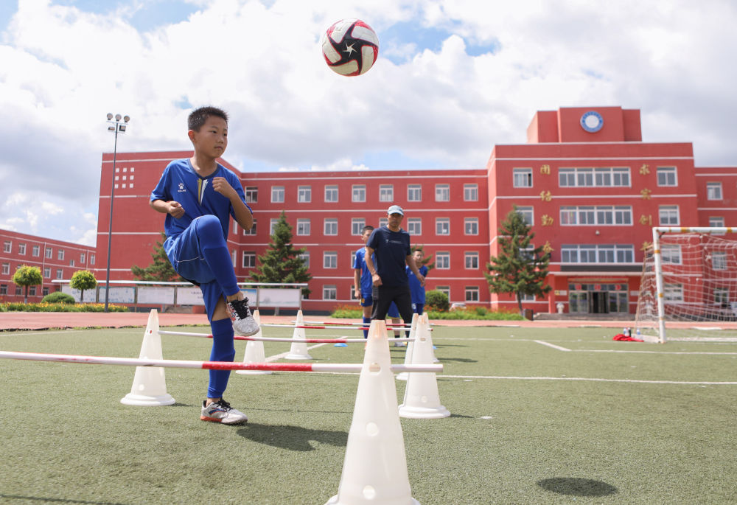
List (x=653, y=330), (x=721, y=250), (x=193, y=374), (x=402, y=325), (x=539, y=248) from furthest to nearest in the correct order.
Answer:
(x=539, y=248) → (x=721, y=250) → (x=653, y=330) → (x=402, y=325) → (x=193, y=374)

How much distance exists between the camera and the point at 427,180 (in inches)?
1868

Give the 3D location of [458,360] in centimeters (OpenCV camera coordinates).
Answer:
(128, 154, 728)

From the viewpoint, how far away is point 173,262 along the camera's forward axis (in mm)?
3457

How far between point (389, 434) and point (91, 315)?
77.9 ft

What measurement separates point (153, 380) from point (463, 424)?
90.6 inches

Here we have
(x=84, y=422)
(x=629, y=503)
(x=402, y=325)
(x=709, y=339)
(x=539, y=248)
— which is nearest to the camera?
(x=629, y=503)

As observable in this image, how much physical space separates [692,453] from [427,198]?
45201 mm

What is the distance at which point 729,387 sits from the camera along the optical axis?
16.4 ft

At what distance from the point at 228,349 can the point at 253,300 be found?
28.9 metres

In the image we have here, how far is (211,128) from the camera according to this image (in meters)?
3.52

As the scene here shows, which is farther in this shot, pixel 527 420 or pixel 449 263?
pixel 449 263

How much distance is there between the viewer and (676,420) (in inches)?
136

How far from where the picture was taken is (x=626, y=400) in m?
4.21

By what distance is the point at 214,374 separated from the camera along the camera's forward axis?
3.32 m

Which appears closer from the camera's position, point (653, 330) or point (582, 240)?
point (653, 330)

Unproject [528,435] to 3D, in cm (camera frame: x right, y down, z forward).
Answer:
(94, 107, 301)

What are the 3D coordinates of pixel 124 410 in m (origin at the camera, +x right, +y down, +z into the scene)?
(-1.68, 1.09, 3.53)

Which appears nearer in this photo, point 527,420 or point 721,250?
point 527,420

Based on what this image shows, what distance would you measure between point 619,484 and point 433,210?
45.4 meters

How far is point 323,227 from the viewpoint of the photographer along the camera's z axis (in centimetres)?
4859

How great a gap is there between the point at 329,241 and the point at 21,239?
47.2 meters

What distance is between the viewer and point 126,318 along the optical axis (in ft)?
70.2
